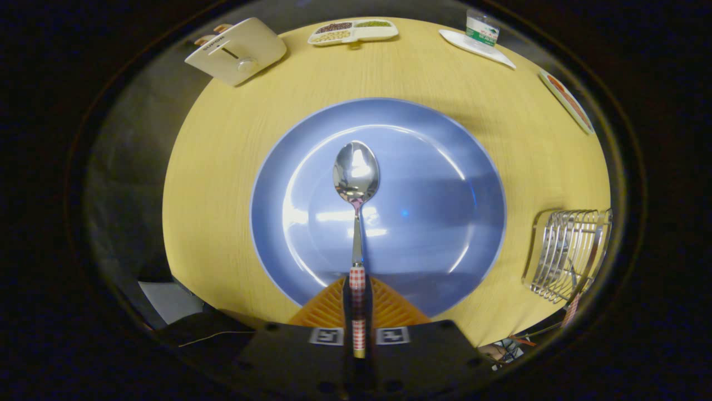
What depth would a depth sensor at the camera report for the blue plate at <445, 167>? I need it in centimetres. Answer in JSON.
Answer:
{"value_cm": 13.6}
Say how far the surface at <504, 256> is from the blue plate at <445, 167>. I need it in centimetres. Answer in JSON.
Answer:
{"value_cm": 11.9}
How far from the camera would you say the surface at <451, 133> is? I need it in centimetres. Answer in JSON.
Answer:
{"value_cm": 12.1}
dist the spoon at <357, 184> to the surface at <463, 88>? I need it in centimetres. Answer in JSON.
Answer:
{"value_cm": 18.8}
